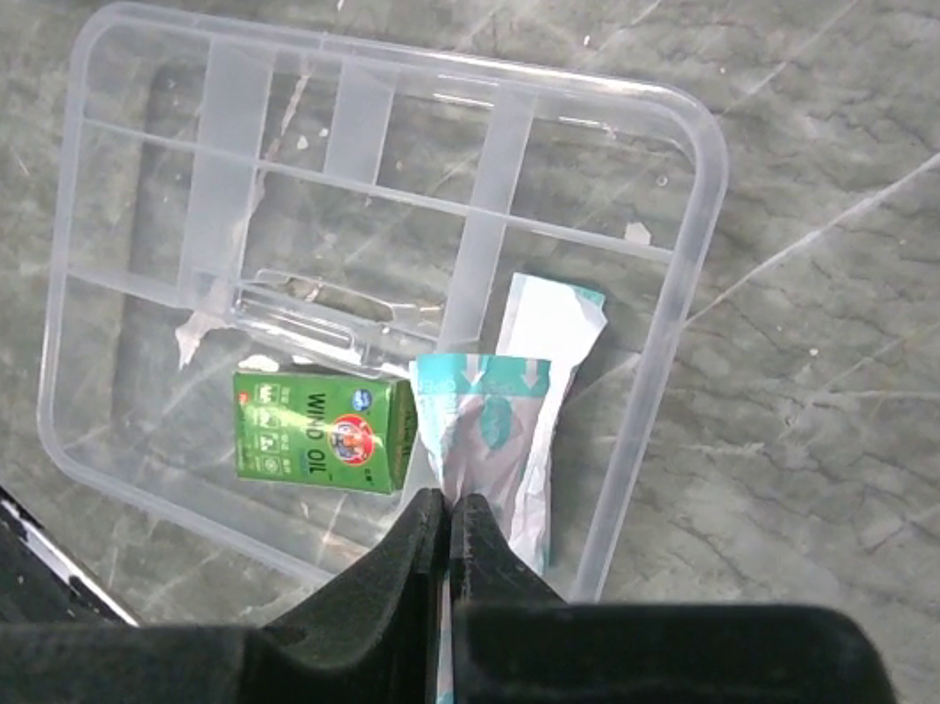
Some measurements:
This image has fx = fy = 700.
the green carton - width (centimetres) ... 3.4
sensor-to-green carton distance (centimetres) ... 20.8
estimated depth of the teal-and-white sachet (centimetres) ... 15.2
